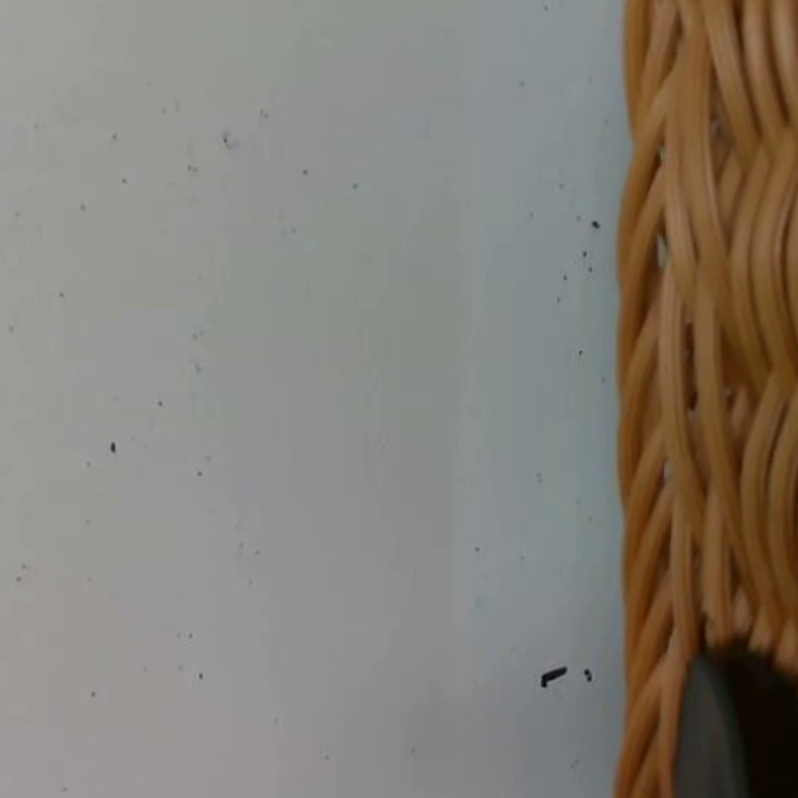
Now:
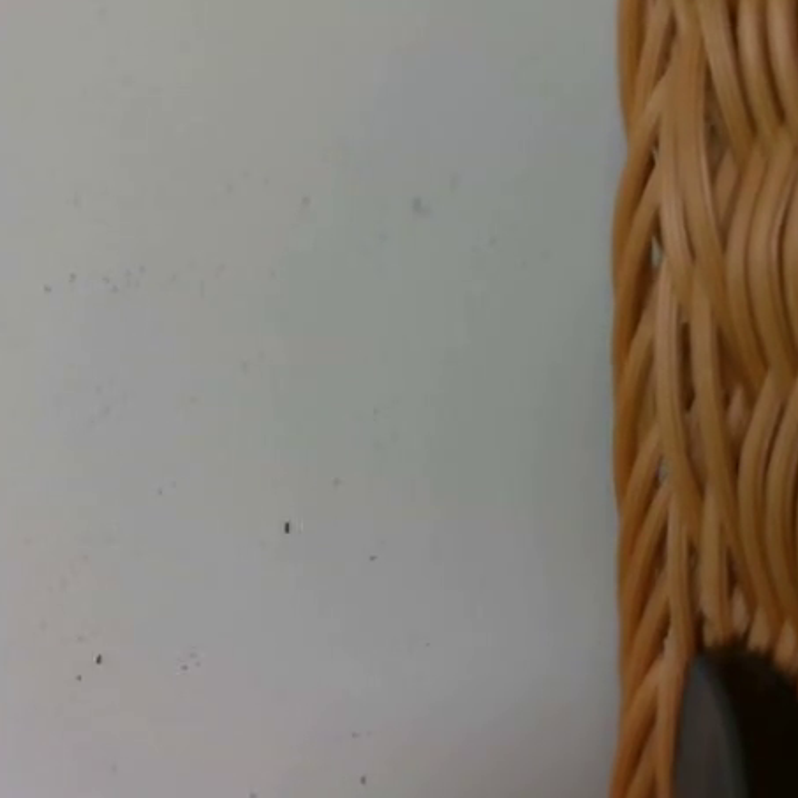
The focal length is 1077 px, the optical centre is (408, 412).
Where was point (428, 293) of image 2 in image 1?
[237, 224]
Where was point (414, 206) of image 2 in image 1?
[217, 143]
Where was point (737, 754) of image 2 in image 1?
on the gripper
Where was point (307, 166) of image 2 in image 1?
[107, 108]
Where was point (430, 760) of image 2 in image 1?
[266, 652]
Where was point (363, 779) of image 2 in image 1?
[202, 671]
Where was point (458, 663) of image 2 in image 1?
[289, 563]
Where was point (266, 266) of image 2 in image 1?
[73, 202]
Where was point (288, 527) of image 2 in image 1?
[113, 445]
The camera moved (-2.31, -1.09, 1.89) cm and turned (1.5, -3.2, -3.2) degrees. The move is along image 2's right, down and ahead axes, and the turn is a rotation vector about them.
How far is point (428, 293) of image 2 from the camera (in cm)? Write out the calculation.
Same point in image 1: (237, 224)
Lens distortion: small
Corrected for the turn = (237, 224) rotated by (-1.5, 3.2, 3.2) degrees = (309, 247)
Shift in x = 309 - 428 = -119 px
Pixels from centre = 309 - 408 = -99 px
Depth = (focal length * move right - pixels from centre * move ahead) / shift = (1077 * (-2.31) - (-99) * 1.89) / (-119) = (-2487.87 - (-187.11)) / (-119) = -2300.76 / (-119) = 19.3 cm
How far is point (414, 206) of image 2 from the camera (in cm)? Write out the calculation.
Same point in image 1: (217, 143)
Lens distortion: small
Corrected for the turn = (217, 143) rotated by (-1.5, 3.2, 3.2) degrees = (294, 166)
Shift in x = 294 - 414 = -120 px
Pixels from centre = 294 - 408 = -114 px
Depth = (focal length * move right - pixels from centre * move ahead) / shift = (1077 * (-2.31) - (-114) * 1.89) / (-120) = (-2487.87 - (-215.46)) / (-120) = -2272.41 / (-120) = 18.9 cm
